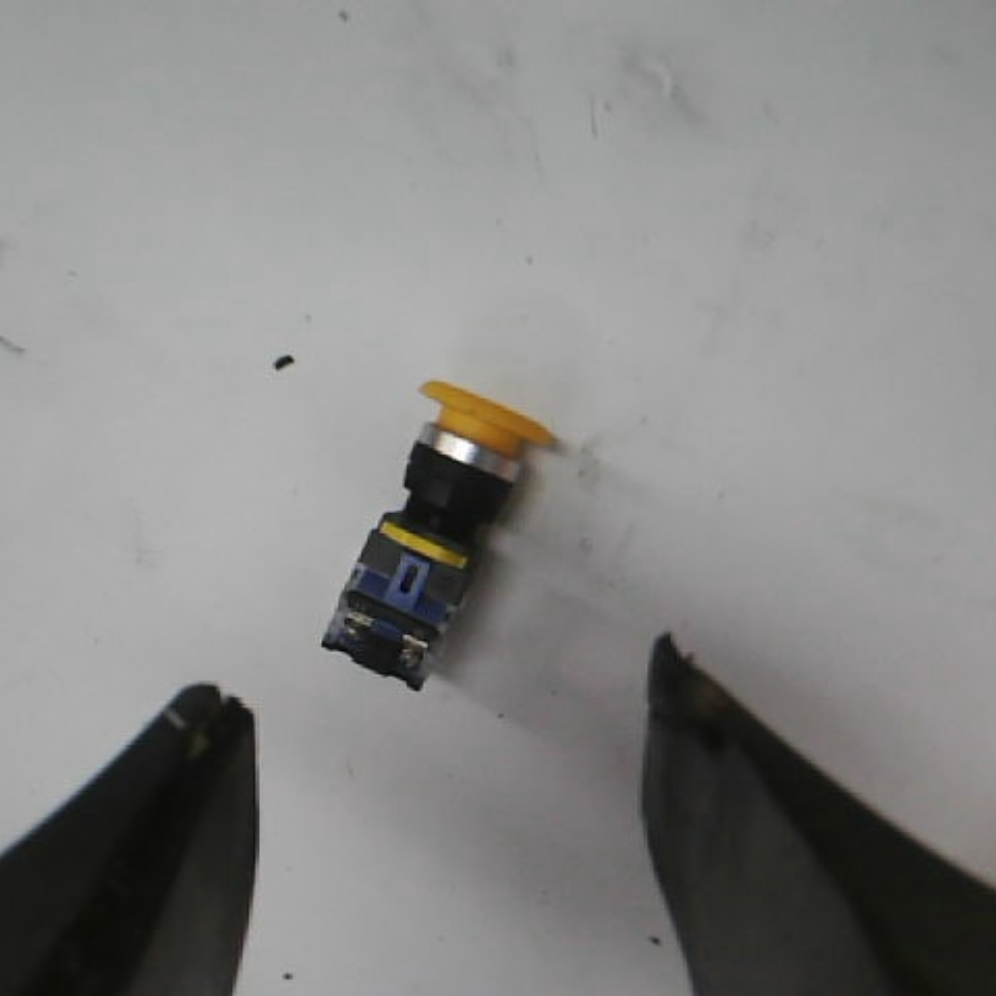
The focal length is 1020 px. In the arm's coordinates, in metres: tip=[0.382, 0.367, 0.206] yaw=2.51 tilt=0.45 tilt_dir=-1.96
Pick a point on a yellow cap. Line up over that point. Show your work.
Yellow cap: pixel (474, 416)
Spot straight below the gripper: (517, 632)
Offset right in the image: about -0.007 m
Offset up in the image: about 0.058 m
Image right, in the arm's axes = (cos(yaw), sin(yaw)) = (cos(2.51), sin(2.51)) = (-0.807, 0.590)
Image up, in the arm's axes = (-sin(yaw), cos(yaw)) = (-0.590, -0.807)
Move = offset right * image right + offset up * image up = -0.007 * (-0.807, 0.590) + 0.058 * (-0.590, -0.807) = (-0.029, -0.051) m
Target = tip + move = (0.382, 0.367) + (-0.029, -0.051) = (0.353, 0.316) m
Length of the move = sqrt((-0.029)^2 + (-0.051)^2) = 0.059 m
Already lined up (within 0.02 m)? 0.059 >= 0.02, so no
